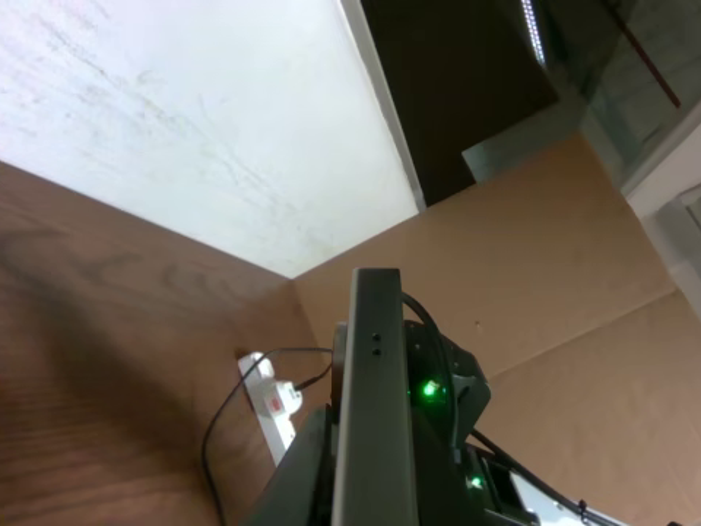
[INFO] pixel (368, 62) minus pixel (72, 385) depth: 138 mm.
[INFO] pixel (305, 252) minus pixel (241, 474) depth: 468 mm.
[INFO] pixel (485, 328) minus pixel (171, 46) depth: 551 mm.
